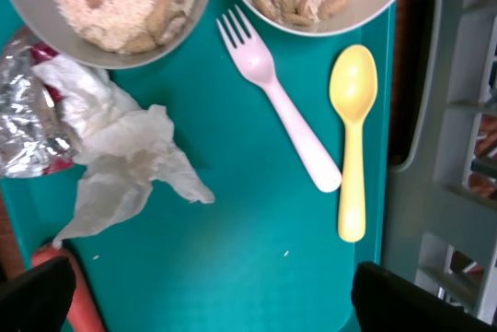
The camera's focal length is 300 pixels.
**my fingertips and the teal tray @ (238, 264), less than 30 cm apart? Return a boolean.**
true

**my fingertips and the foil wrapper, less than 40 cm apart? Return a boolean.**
true

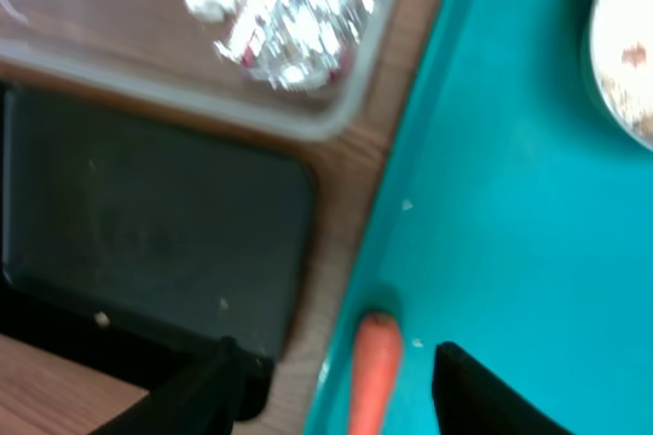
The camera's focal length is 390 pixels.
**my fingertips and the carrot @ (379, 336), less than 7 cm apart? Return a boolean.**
false

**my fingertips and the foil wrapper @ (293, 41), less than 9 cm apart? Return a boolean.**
false

